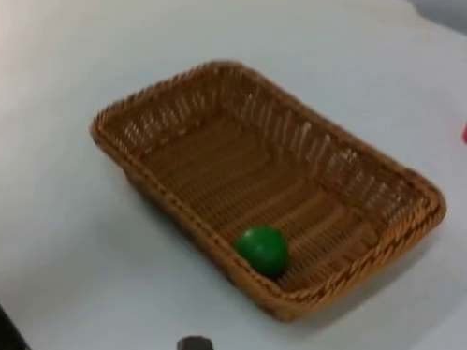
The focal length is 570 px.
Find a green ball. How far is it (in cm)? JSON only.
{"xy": [262, 244], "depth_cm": 43.9}
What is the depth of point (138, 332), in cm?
45.0
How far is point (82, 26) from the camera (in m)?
0.81
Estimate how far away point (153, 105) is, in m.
0.58
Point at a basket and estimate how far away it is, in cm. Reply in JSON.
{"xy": [214, 141], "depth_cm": 59.8}
